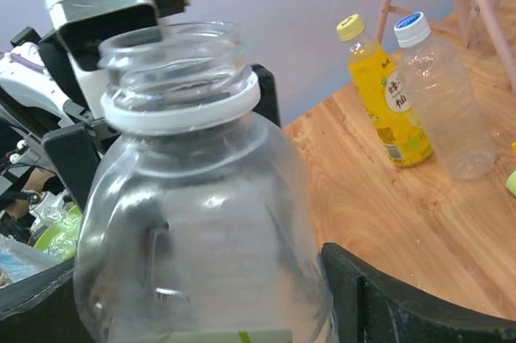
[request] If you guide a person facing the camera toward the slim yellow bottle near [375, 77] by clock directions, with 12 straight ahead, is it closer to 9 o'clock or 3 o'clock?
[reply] 9 o'clock
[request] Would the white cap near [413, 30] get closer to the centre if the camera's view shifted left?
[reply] no
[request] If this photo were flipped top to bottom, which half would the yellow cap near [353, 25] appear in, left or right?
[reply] right
